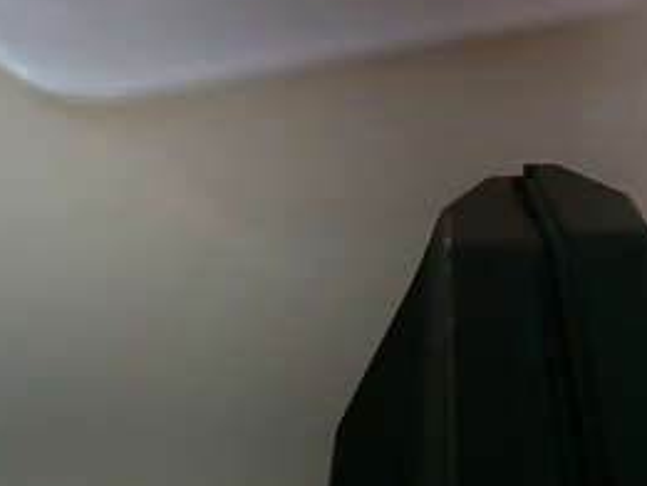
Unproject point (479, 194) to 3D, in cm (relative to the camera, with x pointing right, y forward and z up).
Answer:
(1.3, 8.1, 0.4)

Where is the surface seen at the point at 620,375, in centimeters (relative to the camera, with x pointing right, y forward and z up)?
(1.9, 6.2, -0.8)

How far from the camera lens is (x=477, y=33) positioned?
10.2 centimetres

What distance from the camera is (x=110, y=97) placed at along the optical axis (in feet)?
0.334

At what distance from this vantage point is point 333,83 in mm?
101

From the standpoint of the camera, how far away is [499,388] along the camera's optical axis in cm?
6.3

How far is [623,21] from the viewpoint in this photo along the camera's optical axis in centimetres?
10.3

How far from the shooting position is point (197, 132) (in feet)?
0.329

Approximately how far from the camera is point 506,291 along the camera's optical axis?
0.068 m

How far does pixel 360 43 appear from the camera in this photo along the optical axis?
10.1 centimetres

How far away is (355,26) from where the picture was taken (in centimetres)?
9.9
